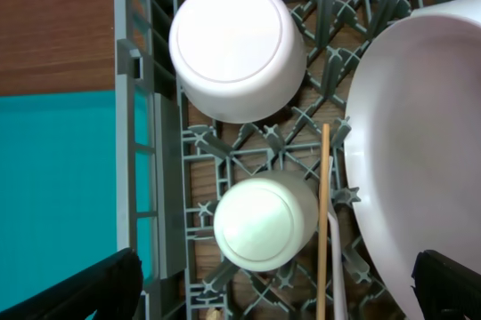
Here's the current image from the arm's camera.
Q: How far past the fingertips, in the pointing direction, is the wooden chopstick seen at (325,148), in mm?
A: around 156 mm
Q: How much lateral travel brings the tool tip in line with the wooden chopstick seen at (325,148), in mm?
A: right: 39 mm
